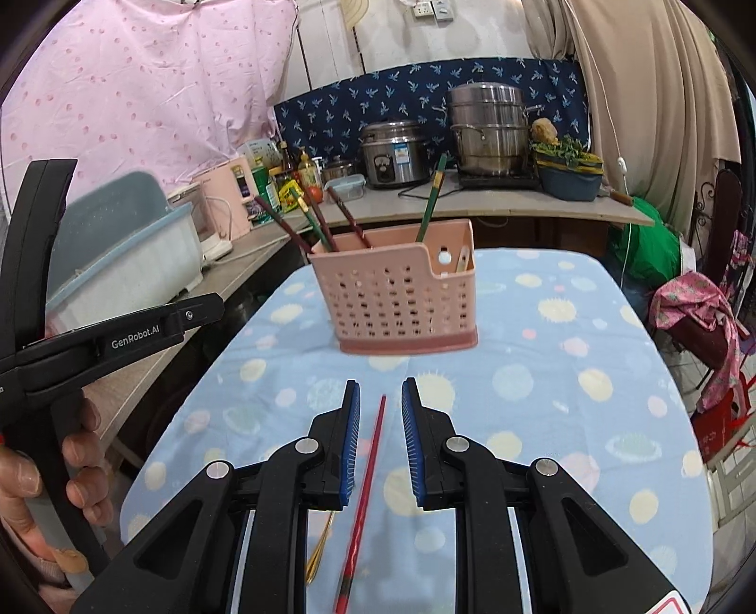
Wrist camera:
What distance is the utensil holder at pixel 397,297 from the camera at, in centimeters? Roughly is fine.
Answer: 32 cm.
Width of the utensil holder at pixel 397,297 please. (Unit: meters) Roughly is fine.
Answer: 0.18 m.
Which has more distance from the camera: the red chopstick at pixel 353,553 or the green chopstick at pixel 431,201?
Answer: The green chopstick.
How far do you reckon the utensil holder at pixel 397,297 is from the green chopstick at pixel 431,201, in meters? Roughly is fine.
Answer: 0.11 m.
